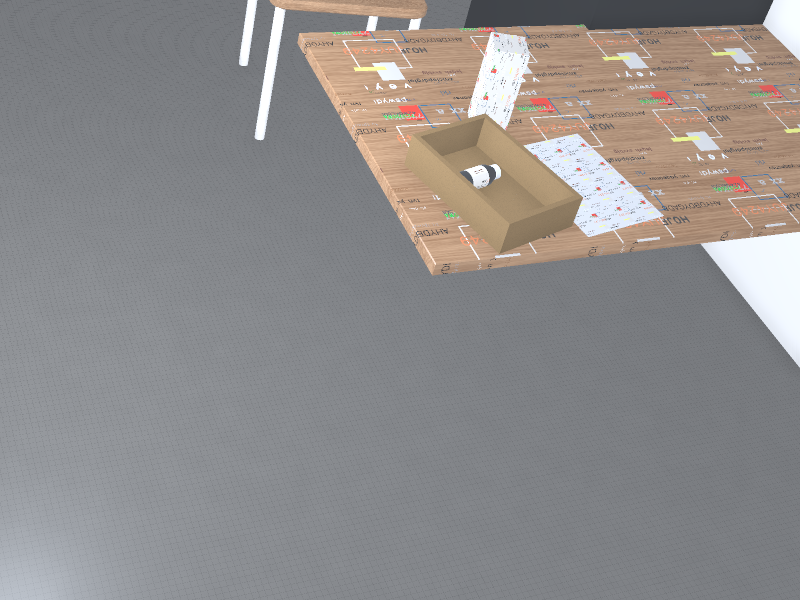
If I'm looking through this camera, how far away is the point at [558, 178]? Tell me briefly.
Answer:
About 2.50 m.
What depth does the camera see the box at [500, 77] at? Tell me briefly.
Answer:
It's roughly 2.60 m from the lens.
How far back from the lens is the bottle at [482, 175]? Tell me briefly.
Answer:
The camera is 2.51 m from the bottle at [482, 175].
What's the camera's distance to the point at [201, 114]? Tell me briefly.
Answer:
3.66 m, roughly.
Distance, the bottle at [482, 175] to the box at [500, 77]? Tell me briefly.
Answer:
Close to 0.23 m.
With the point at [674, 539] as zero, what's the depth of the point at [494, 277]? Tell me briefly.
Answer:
The point at [494, 277] is farther by 0.55 m.
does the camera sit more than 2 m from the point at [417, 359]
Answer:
yes
